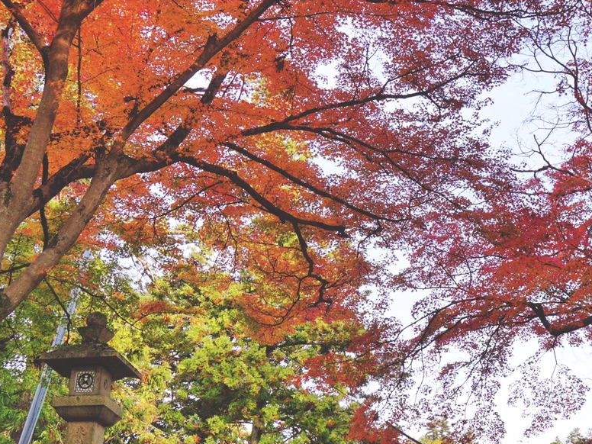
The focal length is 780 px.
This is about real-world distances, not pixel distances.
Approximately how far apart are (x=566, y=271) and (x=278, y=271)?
4090 millimetres

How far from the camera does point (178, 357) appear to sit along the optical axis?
1917 cm

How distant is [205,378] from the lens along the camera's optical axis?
1777 cm

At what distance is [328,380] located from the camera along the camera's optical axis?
13845mm

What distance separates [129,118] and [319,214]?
3.30 m

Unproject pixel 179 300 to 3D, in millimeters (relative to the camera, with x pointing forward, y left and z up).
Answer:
(18901, 2716, -1861)

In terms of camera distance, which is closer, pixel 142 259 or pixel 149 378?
pixel 142 259

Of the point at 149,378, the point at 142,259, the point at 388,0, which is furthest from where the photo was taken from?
the point at 149,378

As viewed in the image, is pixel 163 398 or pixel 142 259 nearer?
pixel 142 259

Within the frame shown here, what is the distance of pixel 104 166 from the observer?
7.78 metres

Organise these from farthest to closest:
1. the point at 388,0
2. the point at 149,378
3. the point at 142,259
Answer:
the point at 149,378
the point at 142,259
the point at 388,0

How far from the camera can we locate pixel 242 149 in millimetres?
8548

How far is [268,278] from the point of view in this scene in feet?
38.5

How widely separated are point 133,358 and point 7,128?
1079 centimetres

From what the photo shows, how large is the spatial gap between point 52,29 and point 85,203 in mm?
2821

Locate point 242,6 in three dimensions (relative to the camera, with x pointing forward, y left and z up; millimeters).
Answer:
(8180, 533, 2248)

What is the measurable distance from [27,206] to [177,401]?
12368 mm

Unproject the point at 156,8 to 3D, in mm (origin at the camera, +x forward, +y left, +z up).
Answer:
(9005, 1562, 2422)

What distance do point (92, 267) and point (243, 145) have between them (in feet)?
15.0

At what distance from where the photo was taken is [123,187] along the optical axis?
427 inches

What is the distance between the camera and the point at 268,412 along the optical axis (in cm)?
1759

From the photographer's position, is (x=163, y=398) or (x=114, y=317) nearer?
(x=114, y=317)

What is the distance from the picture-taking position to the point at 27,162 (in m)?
7.16
